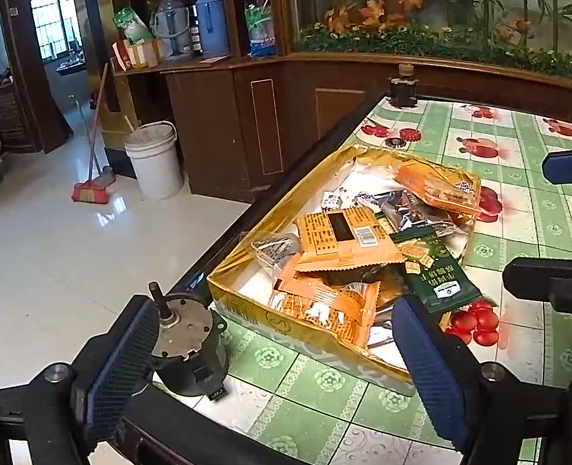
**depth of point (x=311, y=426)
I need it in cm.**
22.0 cm

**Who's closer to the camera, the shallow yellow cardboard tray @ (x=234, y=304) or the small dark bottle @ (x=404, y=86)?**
the shallow yellow cardboard tray

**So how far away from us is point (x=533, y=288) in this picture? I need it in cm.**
11.1 cm

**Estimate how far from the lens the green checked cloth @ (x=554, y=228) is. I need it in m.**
0.348 m

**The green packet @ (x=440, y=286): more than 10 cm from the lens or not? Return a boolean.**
true

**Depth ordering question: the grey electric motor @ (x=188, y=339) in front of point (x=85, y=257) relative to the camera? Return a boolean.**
true

